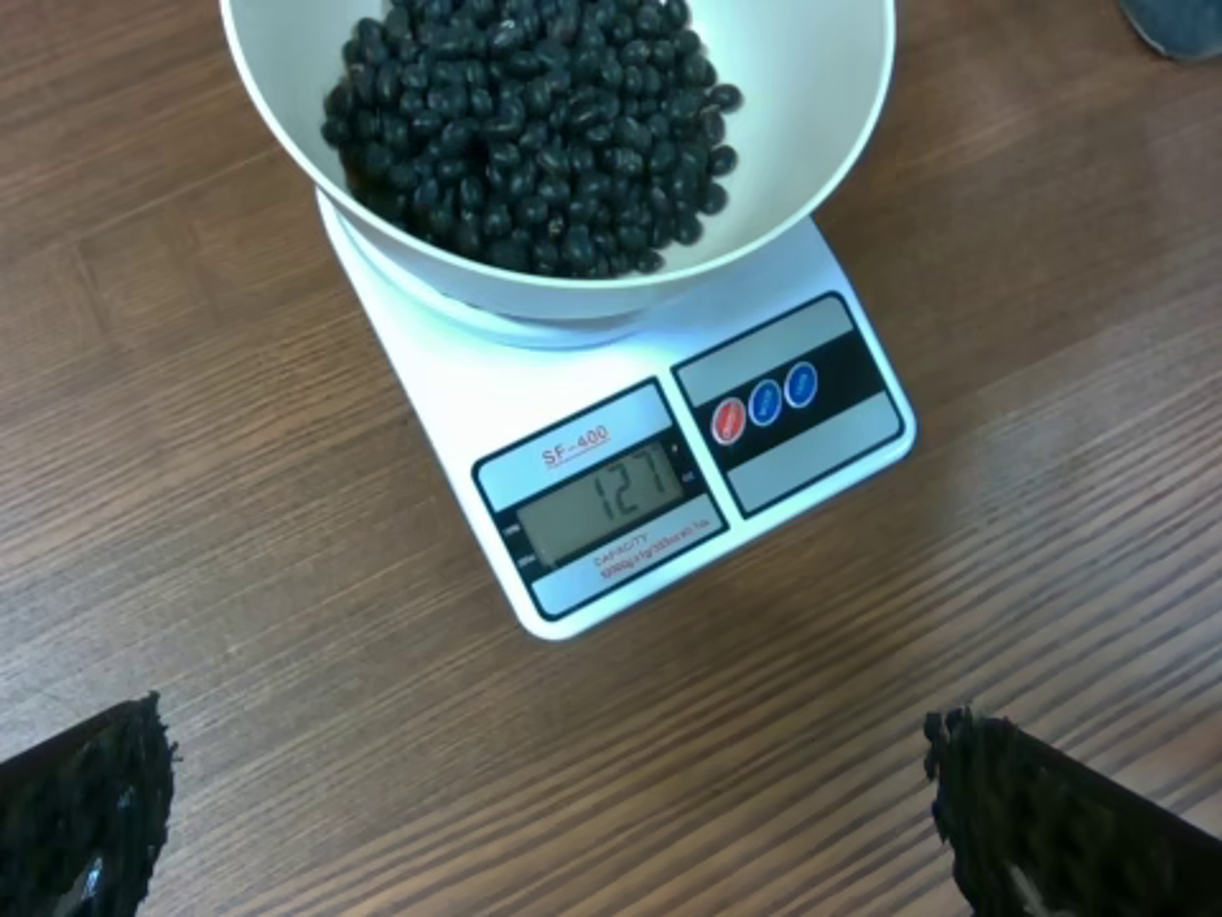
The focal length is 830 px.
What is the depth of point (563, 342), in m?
0.26
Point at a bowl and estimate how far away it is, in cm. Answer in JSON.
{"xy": [800, 49], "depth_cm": 24.6}
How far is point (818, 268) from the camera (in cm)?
28.5
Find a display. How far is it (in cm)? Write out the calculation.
Position in the image: (630, 487)
Opposite edges: (529, 541), (673, 470)
Size in pixels = sqrt((673 - 529)^2 + (541 - 470)^2) = 161 px
True size ≈ 5.2 cm
Distance from the camera = focal length * true size / size in pixels = 830 * 5.2 / 161 = 26.8 cm
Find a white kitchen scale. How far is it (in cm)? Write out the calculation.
Position in the image: (647, 434)
Opposite edges: (427, 426), (816, 232)
Size in pixels = sqrt((816 - 427)^2 + (426 - 232)^2) = 435 px
True size ≈ 14.9 cm
Distance from the camera = focal length * true size / size in pixels = 830 * 14.9 / 435 = 28.4 cm
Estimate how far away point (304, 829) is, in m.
0.25
